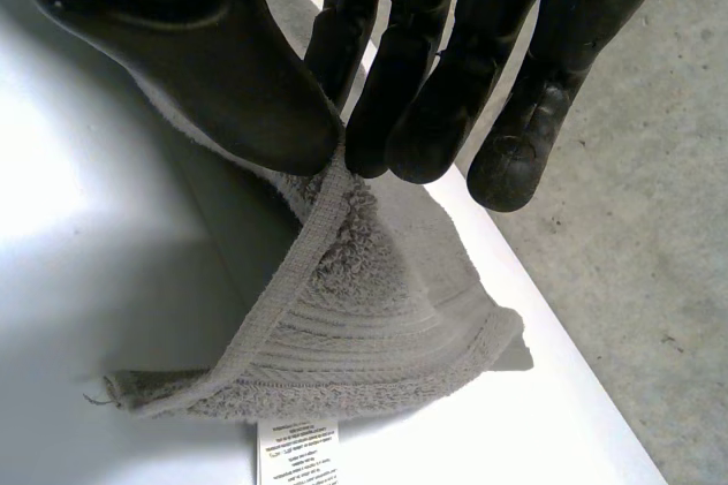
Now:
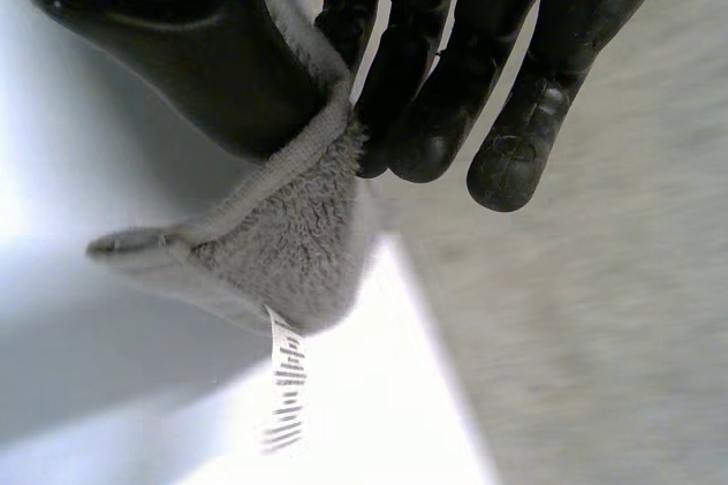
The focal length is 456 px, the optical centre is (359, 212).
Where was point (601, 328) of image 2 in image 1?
[727, 270]
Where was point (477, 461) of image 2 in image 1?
[619, 419]
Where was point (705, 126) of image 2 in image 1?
out of view
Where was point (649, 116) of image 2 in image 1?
out of view
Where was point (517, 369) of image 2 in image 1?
[644, 323]
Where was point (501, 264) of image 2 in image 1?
[609, 225]
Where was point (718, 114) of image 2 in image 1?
out of view
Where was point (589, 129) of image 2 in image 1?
[677, 81]
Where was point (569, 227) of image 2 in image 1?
[674, 178]
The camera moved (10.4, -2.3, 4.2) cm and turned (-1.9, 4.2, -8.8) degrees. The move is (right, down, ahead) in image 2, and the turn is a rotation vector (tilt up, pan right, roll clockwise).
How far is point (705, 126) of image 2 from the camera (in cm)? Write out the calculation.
Match in image 1: out of view, so can't triangulate
Depth by eye ≈ 50.4 cm
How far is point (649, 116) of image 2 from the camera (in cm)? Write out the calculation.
Match in image 1: out of view, so can't triangulate
Depth by eye ≈ 52.9 cm
